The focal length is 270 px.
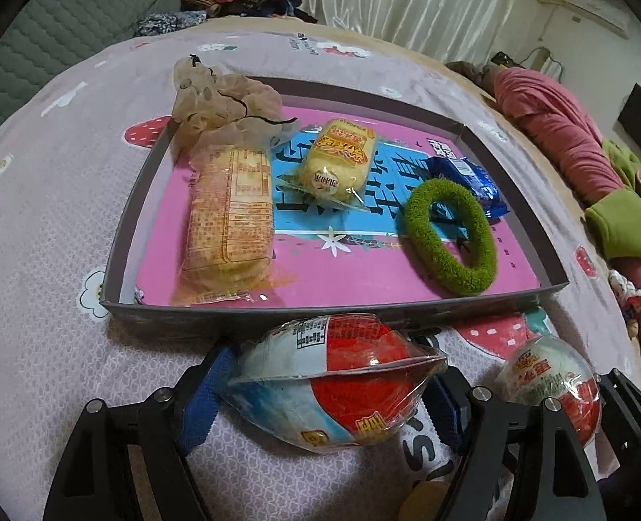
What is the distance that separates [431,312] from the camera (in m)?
0.117

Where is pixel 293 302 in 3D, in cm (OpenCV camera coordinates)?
(-1.3, 2.0, 12.5)

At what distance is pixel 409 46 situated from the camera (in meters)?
1.812

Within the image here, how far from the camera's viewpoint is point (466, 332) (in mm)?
139

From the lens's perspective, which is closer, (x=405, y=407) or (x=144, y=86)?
(x=405, y=407)

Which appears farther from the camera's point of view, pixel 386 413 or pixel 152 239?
pixel 152 239

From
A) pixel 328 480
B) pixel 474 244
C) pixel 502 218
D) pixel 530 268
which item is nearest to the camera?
pixel 328 480

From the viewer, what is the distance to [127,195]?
0.138m

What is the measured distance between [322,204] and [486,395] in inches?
4.95

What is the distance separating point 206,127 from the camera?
0.148m

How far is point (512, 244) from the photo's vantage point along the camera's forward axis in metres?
0.197

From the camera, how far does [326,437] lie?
2.72 inches

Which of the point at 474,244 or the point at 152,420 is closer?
the point at 152,420

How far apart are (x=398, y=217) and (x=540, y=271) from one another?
0.487 ft

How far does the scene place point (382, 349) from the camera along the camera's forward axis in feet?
0.251

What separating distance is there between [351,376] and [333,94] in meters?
0.262

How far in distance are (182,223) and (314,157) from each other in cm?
8.5

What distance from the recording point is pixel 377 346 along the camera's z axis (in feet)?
0.253

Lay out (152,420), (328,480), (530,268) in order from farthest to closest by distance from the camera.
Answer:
(530,268) → (328,480) → (152,420)

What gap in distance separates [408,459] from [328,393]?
0.220ft

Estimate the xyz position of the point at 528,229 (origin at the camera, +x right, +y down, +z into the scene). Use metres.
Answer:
(0.197, -0.031, 0.197)

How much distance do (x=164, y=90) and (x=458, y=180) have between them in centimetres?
31.6

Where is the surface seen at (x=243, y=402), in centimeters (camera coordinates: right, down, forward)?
(-2.6, 4.8, 7.9)
